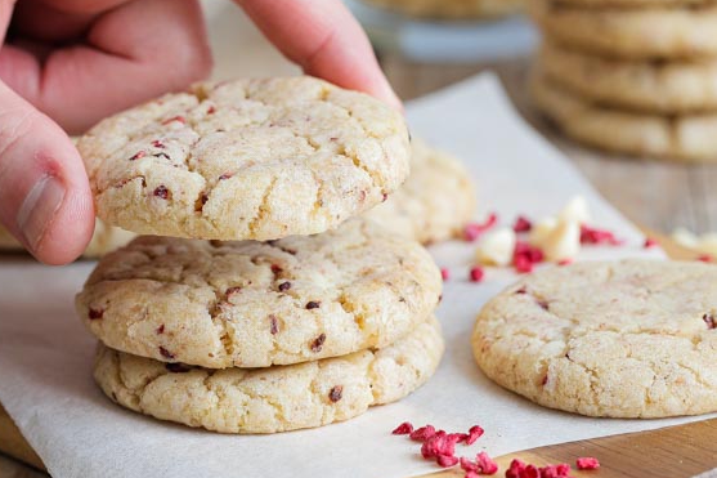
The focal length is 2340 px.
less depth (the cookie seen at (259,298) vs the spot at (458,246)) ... the cookie seen at (259,298)
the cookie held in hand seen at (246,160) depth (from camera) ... 478 mm
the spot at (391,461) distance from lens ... 475 mm
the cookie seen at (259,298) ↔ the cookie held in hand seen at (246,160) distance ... 31 mm
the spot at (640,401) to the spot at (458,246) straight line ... 103 mm
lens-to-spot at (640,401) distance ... 483 mm
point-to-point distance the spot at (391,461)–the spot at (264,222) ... 56 mm
